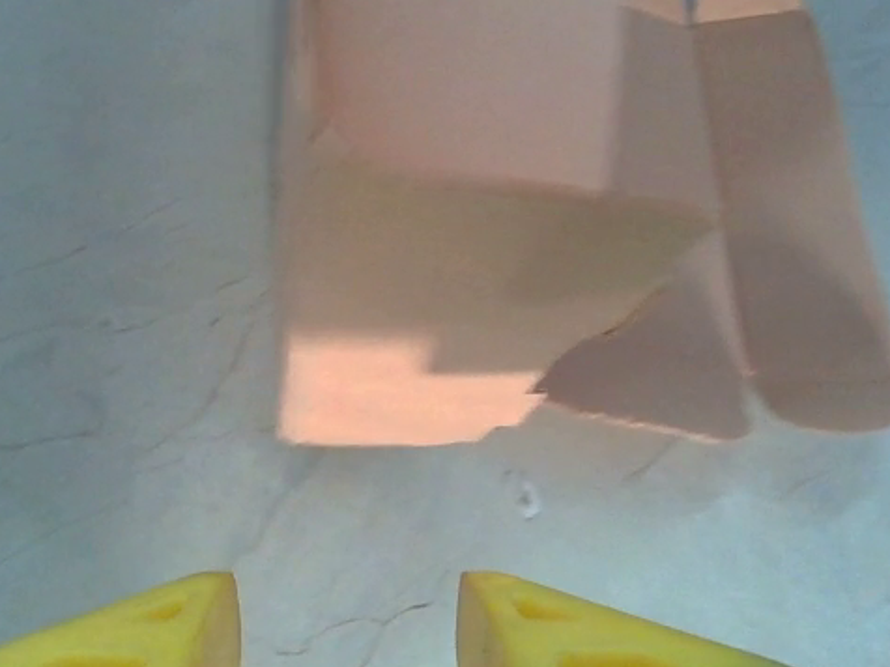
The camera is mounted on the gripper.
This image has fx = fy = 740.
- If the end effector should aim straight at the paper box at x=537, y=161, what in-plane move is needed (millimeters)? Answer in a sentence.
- Before approaching the paper box at x=537, y=161, the arm must first move 20 millimetres right and 55 millimetres up.
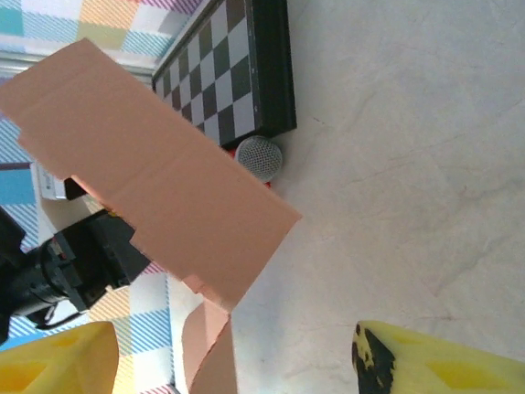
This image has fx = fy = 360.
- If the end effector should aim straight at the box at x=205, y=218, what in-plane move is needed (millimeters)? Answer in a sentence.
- Before approaching the box at x=205, y=218, the arm must first move 9 millimetres left and 21 millimetres up.
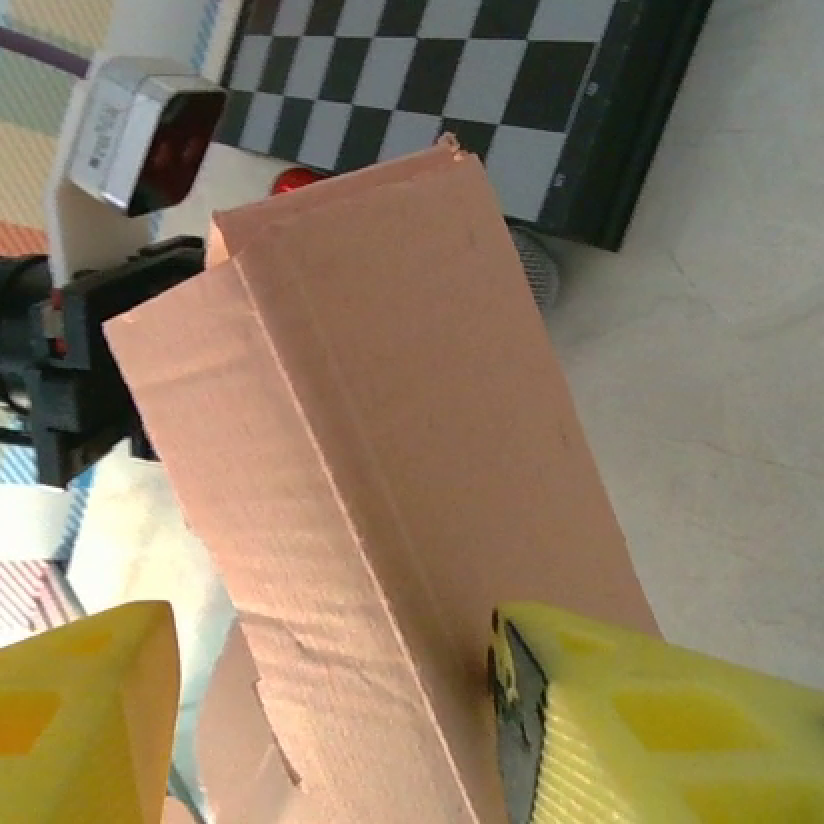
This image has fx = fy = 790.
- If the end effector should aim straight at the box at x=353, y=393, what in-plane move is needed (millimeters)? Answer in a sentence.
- Before approaching the box, the arm must first move 2 millimetres right and 26 millimetres up.
